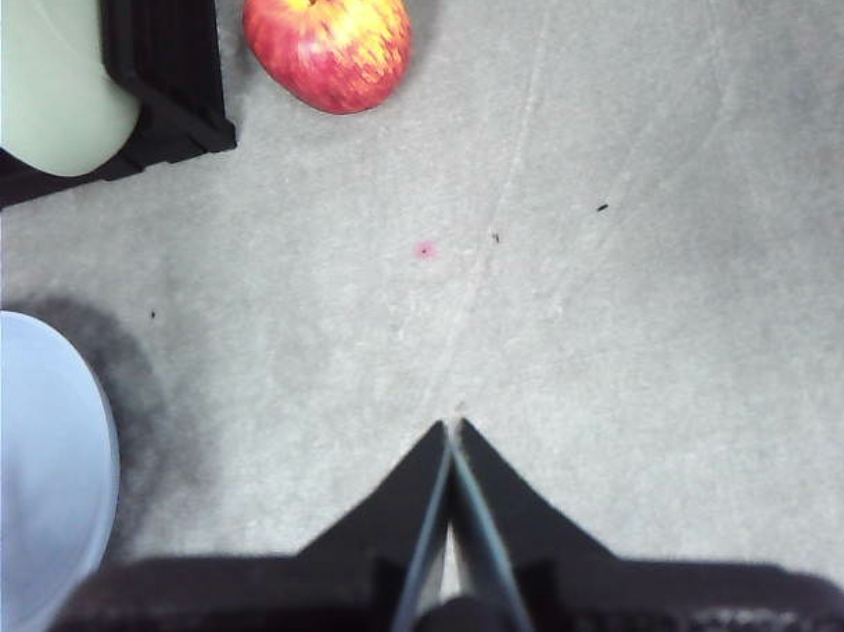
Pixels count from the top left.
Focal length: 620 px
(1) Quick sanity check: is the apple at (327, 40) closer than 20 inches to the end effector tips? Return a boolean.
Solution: true
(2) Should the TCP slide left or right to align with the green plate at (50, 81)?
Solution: left
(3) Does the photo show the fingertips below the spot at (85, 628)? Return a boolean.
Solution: false
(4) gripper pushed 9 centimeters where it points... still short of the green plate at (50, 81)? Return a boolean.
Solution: true
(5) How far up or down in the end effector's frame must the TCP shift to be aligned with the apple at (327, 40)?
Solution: 3.4 inches up
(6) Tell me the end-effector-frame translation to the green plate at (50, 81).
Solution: 6.3 inches left, 2.7 inches up and 5.9 inches forward
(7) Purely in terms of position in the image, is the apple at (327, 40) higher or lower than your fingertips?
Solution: higher
